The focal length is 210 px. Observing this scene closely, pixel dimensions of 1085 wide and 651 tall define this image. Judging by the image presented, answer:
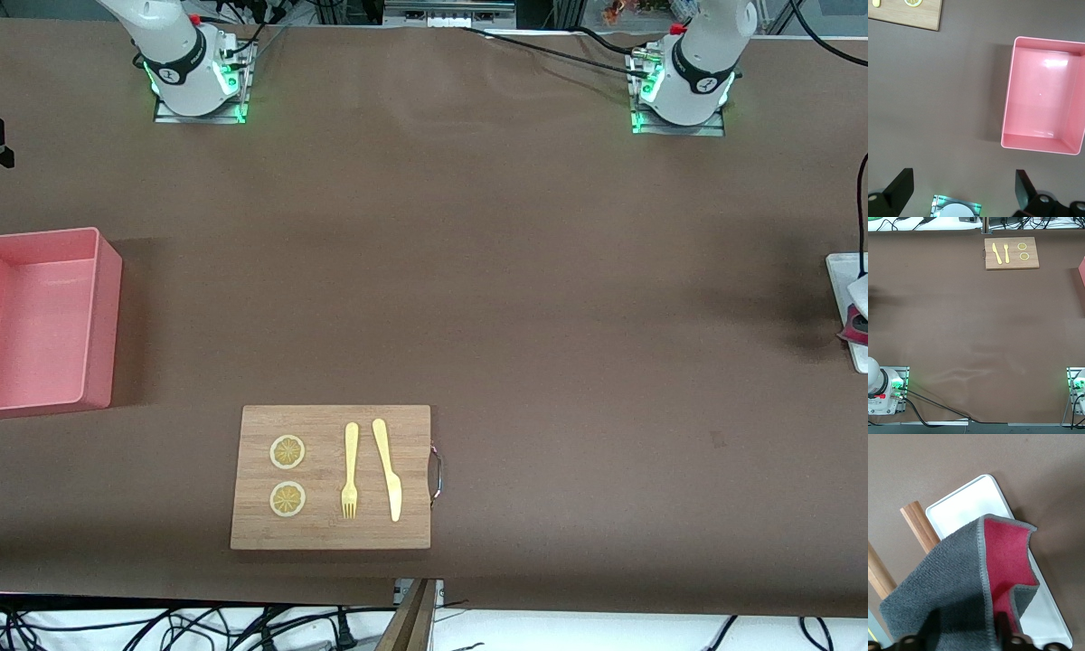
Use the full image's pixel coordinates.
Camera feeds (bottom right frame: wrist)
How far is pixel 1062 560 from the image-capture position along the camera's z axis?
227 mm

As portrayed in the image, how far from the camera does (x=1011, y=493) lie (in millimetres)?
222

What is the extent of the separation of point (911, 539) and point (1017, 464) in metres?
0.193

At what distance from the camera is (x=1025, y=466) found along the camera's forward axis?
0.204 metres

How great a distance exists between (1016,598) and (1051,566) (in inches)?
3.24

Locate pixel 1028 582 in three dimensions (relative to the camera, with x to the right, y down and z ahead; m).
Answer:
(0.050, 0.038, 0.197)

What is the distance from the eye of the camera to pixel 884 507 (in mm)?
315

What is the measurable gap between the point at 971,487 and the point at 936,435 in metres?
0.070

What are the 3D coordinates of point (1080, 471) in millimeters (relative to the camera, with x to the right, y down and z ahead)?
(93, -64, 186)

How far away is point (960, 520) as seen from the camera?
26.0cm

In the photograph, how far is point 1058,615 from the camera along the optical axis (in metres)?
0.252

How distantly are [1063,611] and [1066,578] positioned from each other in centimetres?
4.9

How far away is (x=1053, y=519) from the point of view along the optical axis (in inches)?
8.40

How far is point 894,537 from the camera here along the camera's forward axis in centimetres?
33.3

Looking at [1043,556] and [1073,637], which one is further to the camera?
[1073,637]

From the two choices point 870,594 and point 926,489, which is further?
point 870,594

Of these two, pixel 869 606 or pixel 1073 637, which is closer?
pixel 1073 637
